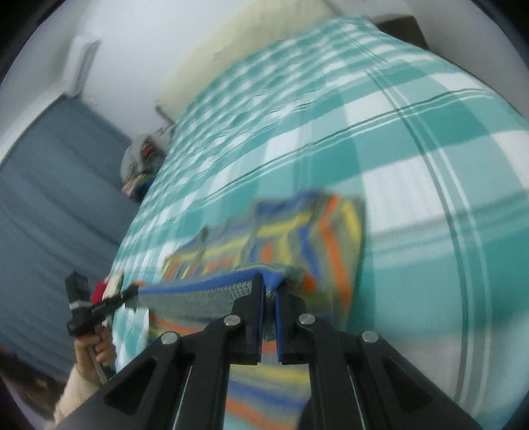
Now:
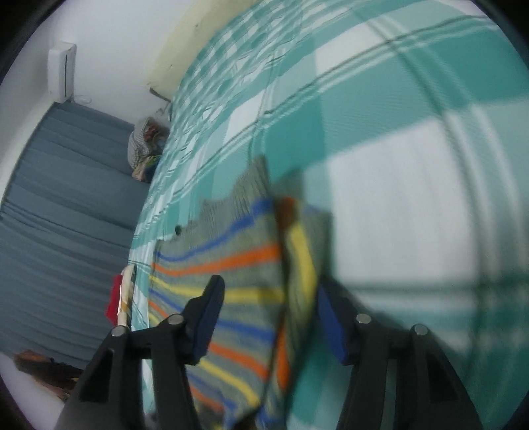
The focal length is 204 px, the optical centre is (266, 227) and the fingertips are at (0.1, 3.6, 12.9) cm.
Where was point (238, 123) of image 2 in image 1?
[277, 149]
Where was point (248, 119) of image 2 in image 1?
[289, 147]
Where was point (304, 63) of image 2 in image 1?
[335, 113]
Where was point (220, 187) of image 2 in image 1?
[266, 192]
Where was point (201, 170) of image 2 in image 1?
[236, 182]
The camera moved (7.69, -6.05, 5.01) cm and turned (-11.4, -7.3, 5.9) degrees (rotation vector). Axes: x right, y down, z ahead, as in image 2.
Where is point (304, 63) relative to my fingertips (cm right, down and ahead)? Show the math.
Match in image 1: (335, 113)
Lens distortion: too large to triangulate
Depth by eye ≈ 16.0 cm
Right of the camera ≈ 4.0 cm
Down from the camera ≈ -17.2 cm
From the fingertips = (right, down, depth) − fingertips = (4.0, -17.2, 16.0) − (0.1, 3.6, 12.9) = (3.9, -20.8, 3.1) cm
If I closed now, would that point be between the fingertips? no
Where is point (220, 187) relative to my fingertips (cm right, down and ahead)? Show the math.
Match in image 1: (266, 192)
Lens distortion: small
With the camera's turn undone = (266, 192) rotated by (11.4, 7.3, -5.9) degrees = (287, 147)
Shift in x = 287 − 220 = 67 px
Pixels from centre = 287 − 266 = 21 px
Depth = (focal length × move right − pixels from centre × move ahead) / shift = (204 × 7.69 − 21 × 5.01) / 67 = (1568.76 − 105.21) / 67 = 1463.55 / 67 = 21.8 cm
Right of the camera ≈ -5.2 cm
Down from the camera ≈ -4.4 cm
From the fingertips = (right, down, depth) − fingertips = (-5.2, -4.4, 21.8) − (0.1, 3.6, 12.9) = (-5.3, -8.0, 8.9) cm
If I closed now, would that point be between the fingertips? no
